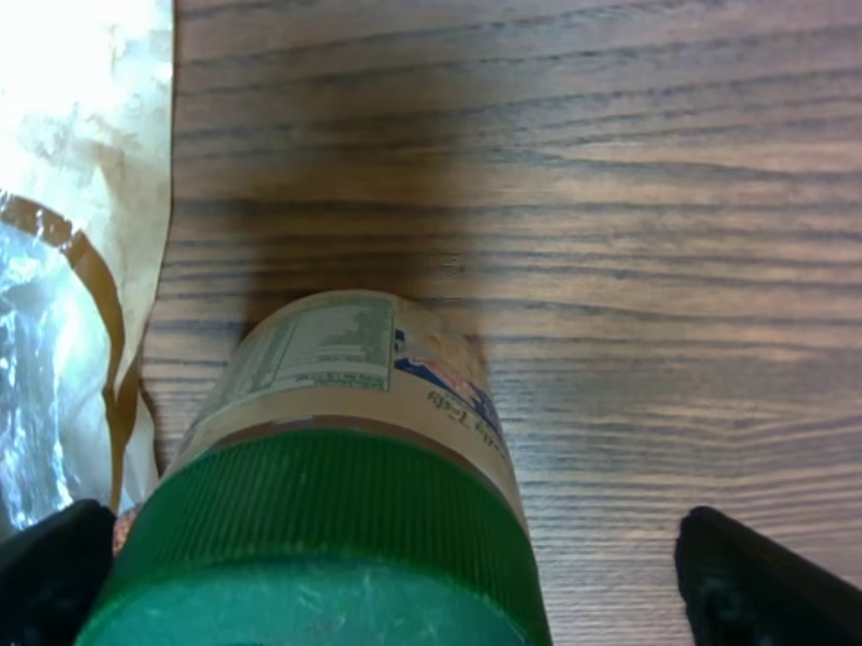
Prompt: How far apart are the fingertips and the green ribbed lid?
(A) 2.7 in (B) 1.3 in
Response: (B) 1.3 in

